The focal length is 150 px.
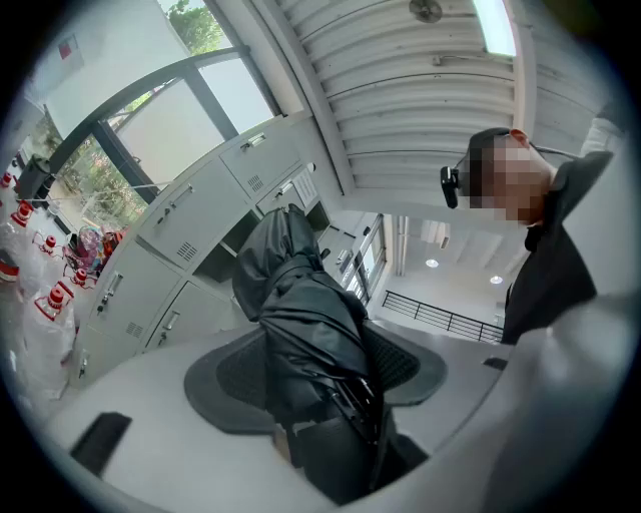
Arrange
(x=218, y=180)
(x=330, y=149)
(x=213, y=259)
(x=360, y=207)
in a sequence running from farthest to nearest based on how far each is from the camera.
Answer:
(x=360, y=207) > (x=330, y=149) > (x=213, y=259) > (x=218, y=180)

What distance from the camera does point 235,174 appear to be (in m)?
0.598

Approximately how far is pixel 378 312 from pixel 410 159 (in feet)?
19.091

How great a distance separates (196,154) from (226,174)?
276 millimetres

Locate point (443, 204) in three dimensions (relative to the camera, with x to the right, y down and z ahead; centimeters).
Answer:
(132.4, -53.6, 130.6)

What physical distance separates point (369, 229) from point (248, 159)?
2.842m

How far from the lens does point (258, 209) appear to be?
29.15 inches

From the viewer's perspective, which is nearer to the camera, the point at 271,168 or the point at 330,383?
the point at 330,383

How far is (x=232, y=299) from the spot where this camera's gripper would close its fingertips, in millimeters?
810

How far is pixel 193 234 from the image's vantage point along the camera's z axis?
0.519m

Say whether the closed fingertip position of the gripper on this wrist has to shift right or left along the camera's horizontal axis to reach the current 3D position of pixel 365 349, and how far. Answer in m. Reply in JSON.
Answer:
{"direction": "right", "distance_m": 0.021}

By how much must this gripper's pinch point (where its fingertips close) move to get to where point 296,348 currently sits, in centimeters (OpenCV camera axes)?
(-2.1, 0.2, -2.9)

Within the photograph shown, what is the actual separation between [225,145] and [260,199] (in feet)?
1.016

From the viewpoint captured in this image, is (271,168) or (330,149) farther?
(330,149)

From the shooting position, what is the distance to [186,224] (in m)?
0.484

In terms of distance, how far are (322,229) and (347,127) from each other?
1.303 metres

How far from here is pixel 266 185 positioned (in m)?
0.738

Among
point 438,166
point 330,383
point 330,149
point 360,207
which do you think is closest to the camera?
point 330,383

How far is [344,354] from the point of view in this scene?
0.256 ft

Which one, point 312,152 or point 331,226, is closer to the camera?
point 331,226

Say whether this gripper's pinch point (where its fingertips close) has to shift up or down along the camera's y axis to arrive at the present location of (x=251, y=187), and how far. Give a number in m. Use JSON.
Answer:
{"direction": "up", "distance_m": 0.387}

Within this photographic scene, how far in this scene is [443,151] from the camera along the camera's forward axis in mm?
1063

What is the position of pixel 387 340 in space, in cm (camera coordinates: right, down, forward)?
(3.4, 4.3, 6.6)

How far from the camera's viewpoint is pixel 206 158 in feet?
1.541

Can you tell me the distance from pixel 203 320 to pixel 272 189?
77.0 cm

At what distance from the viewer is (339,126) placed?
1.463m

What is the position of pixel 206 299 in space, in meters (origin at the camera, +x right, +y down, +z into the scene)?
(-0.543, 0.214, 0.619)
